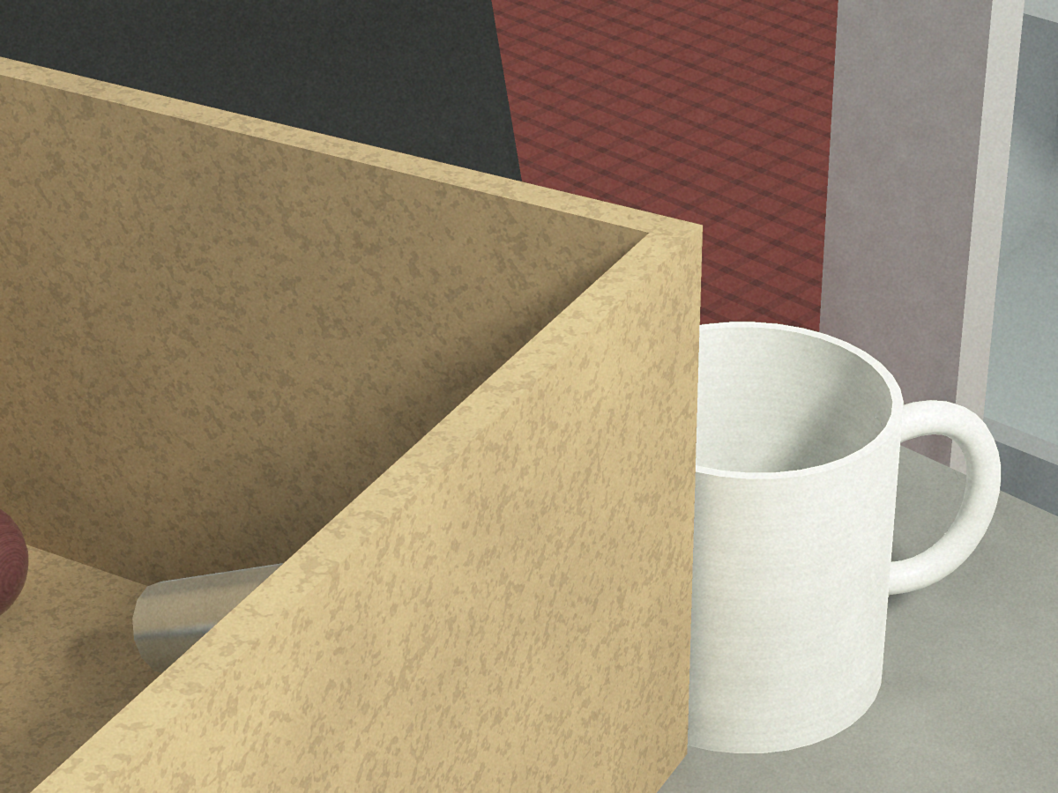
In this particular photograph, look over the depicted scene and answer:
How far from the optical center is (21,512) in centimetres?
80.2

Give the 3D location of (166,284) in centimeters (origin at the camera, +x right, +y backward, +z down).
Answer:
(-10.4, -72.1, -3.2)

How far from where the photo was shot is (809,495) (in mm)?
677

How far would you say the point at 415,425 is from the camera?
69.9 cm

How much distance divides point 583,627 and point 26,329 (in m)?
0.225

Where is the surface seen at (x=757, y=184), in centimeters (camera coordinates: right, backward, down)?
(23.4, -257.3, -21.7)

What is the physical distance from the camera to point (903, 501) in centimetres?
83.1

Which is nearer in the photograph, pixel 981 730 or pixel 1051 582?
pixel 981 730

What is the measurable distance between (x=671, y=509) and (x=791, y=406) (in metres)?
0.104

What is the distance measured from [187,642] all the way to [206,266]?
0.348ft

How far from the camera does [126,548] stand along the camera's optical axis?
0.784 m

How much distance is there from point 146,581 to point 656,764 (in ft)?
0.602

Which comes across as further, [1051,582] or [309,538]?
[1051,582]

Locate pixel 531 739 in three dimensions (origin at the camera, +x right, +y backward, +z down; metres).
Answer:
(0.001, -0.616, 0.084)

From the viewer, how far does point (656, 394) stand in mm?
632

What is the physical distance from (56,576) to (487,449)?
11.03 inches

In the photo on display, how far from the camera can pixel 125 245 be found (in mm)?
722

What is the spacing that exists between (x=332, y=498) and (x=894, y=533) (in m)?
0.196

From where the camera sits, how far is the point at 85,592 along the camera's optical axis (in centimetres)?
78.5

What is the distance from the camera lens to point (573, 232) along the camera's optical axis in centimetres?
64.0
